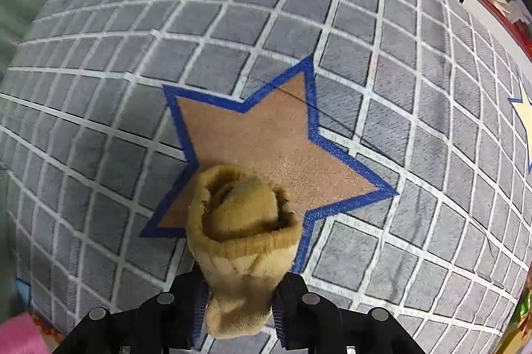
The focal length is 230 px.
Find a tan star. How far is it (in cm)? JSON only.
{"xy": [266, 150], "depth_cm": 12.7}
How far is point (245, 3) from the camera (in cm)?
12.7
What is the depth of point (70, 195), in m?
0.146
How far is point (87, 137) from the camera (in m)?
0.143
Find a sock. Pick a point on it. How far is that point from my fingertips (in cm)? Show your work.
Where the fingertips would meet: pixel (240, 259), depth ≈ 12.9 cm
Sock: pixel (240, 240), depth ≈ 7.8 cm
Ahead = object depth − fingertip depth = 7.8 − 12.9 = -5.1 cm
Right of the fingertips ≈ 0.0 cm
Down from the fingertips ≈ -2.1 cm
Straight-line distance = √(ahead² + right² + down²) = √((-5.1)² + 0.0² + (-2.1)²) = 5.5 cm
